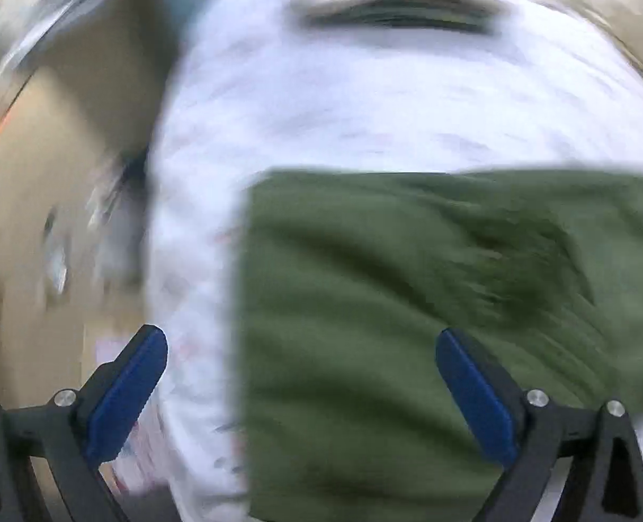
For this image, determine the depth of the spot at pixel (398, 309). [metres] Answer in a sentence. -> The distance between the lens and the spot at pixel (398, 309) is 0.199 metres.
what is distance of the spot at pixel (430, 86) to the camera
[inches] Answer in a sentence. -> The camera sees the spot at pixel (430, 86) at a depth of 13.0 inches.
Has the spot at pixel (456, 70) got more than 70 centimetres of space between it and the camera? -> No
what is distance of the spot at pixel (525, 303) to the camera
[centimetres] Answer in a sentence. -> The camera is separated from the spot at pixel (525, 303) by 20.8 centimetres.
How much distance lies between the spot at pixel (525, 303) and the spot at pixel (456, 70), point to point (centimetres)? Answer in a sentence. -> As the crow flies, the spot at pixel (525, 303) to the spot at pixel (456, 70) is 31.3 centimetres.
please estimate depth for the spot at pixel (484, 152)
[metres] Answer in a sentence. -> The spot at pixel (484, 152) is at a depth of 0.287 metres.
